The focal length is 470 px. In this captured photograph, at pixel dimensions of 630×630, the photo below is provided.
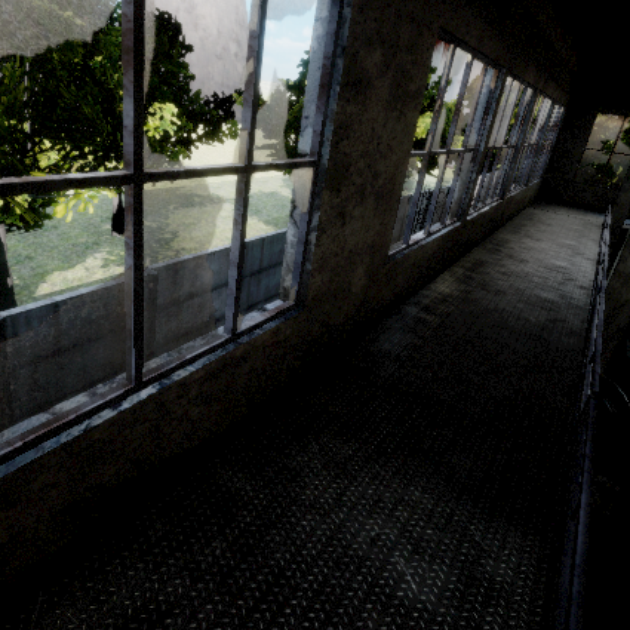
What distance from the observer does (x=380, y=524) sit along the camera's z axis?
3488 mm

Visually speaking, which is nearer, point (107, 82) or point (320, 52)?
point (320, 52)

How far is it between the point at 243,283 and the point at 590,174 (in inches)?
647

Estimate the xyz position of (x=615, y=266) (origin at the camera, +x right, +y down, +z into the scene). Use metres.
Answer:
(4.70, -0.78, 7.69)

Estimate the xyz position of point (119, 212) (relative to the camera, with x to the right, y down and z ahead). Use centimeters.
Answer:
(-907, -476, 2135)

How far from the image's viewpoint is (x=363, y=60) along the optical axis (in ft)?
12.5

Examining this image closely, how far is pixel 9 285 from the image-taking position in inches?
519

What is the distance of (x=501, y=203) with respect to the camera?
488 inches

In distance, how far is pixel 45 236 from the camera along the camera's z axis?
20261 millimetres

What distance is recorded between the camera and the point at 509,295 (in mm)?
8484

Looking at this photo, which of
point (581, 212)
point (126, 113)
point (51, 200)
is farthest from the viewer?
point (581, 212)

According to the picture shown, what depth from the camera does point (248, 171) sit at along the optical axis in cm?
311

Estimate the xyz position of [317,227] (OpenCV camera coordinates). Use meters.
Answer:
(0.02, -0.76, 4.09)

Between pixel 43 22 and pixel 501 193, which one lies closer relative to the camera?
pixel 43 22

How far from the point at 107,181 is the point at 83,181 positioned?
0.13 m

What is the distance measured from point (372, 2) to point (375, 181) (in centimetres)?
162

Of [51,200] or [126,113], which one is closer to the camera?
[126,113]

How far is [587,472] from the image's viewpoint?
11.0ft

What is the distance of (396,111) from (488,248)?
7432 mm

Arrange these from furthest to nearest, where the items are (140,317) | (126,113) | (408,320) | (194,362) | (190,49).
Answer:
(190,49)
(408,320)
(194,362)
(140,317)
(126,113)

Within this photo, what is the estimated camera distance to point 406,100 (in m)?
4.83

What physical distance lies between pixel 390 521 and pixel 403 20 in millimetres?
4162

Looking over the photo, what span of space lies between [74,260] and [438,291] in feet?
51.2
